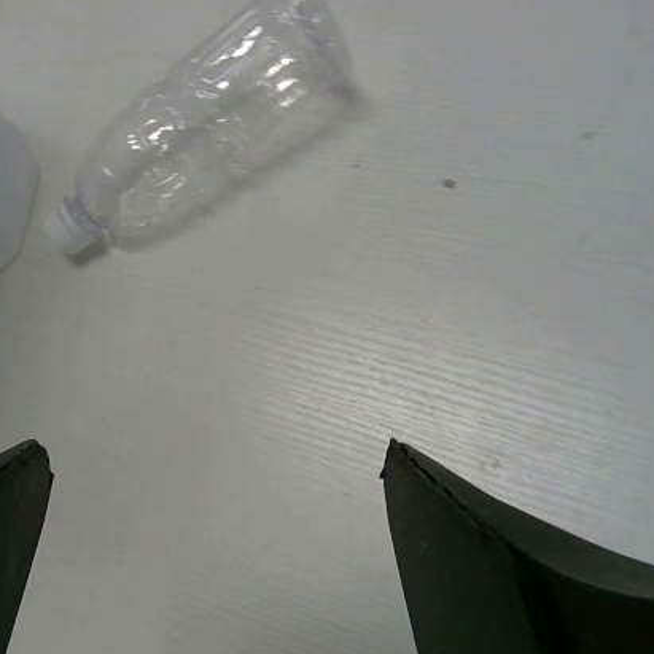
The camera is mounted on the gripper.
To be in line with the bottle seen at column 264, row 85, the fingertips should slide 18 millimetres right.
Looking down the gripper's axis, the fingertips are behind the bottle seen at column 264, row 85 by 304 millimetres.
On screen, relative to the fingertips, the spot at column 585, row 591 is lower.
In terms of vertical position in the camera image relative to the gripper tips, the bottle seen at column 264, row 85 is further up.
